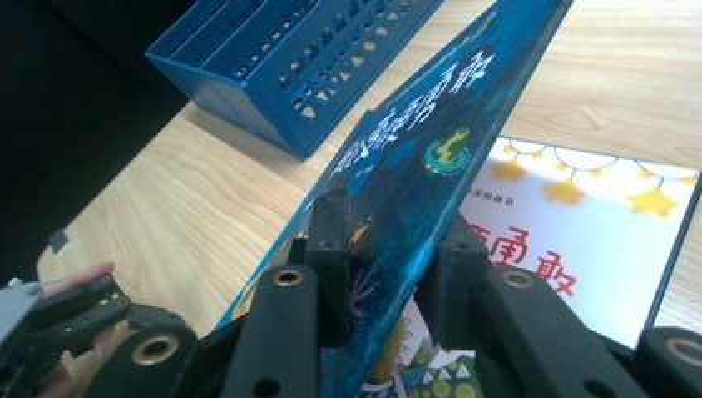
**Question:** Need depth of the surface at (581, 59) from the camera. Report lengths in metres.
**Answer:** 0.253

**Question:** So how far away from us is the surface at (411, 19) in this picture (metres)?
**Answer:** 0.351

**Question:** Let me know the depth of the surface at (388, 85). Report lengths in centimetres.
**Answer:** 33.2

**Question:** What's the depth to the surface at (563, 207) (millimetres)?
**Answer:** 202

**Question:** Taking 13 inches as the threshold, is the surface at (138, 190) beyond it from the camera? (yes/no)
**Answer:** Yes

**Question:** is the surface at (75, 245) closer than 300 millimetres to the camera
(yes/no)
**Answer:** No

